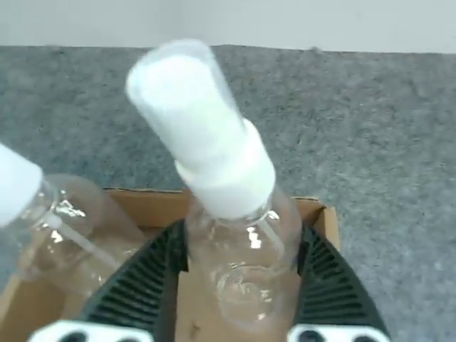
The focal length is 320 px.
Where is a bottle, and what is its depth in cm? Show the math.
Location: (70, 236)
Endpoints: (35, 279), (78, 177)
Size in the image = sqrt((78 - 35)^2 + (279 - 177)^2) = 111 px
True size: about 3.9 cm
Depth = focal length * true size / size in the image = 320 * 3.9 / 111 = 11.2 cm
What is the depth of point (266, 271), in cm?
10.6
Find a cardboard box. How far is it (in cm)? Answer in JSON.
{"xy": [33, 304], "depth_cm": 16.1}
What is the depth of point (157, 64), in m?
0.061
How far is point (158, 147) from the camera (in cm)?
23.6
